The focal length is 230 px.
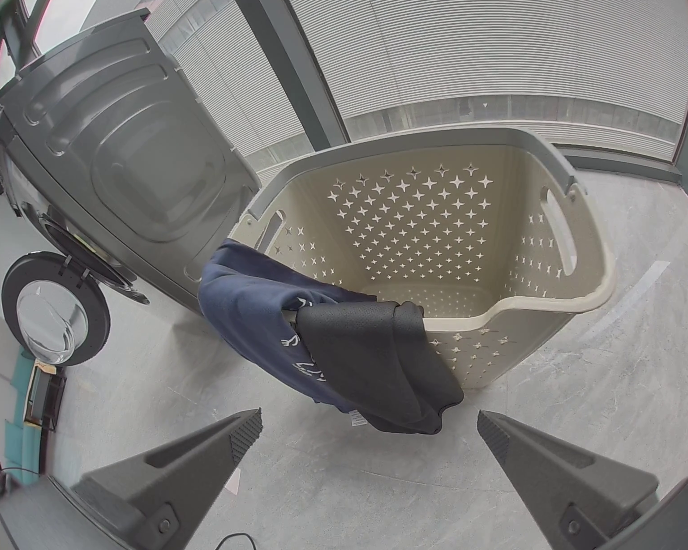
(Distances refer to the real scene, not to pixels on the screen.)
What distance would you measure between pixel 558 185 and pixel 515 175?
0.295 ft

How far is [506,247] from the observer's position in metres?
0.325

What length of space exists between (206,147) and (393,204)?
0.457 meters

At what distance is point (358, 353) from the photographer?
186 millimetres

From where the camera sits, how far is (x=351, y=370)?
201 mm

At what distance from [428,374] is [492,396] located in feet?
0.876

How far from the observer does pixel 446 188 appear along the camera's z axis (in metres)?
0.315

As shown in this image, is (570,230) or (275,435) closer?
(570,230)

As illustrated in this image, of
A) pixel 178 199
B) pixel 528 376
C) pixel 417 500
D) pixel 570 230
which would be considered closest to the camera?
pixel 570 230

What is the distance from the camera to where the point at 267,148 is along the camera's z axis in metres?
0.967

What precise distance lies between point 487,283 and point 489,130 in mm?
311

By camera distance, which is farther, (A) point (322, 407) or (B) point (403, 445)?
(A) point (322, 407)

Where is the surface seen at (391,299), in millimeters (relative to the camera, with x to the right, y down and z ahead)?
(113, 57, 541)

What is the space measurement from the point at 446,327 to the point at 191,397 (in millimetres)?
811

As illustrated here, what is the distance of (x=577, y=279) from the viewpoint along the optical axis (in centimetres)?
13.0

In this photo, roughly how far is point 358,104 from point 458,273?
70.5cm

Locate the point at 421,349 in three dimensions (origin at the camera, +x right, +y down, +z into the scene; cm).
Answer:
(6.0, 5.8, 16.8)

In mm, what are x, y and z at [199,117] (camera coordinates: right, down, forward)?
(-343, -373, 443)

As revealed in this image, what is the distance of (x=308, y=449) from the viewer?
40.9 centimetres

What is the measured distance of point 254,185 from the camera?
62.0 cm

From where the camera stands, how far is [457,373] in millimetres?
255

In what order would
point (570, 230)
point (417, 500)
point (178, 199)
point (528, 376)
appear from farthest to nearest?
point (178, 199), point (528, 376), point (417, 500), point (570, 230)

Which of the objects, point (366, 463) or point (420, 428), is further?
point (366, 463)
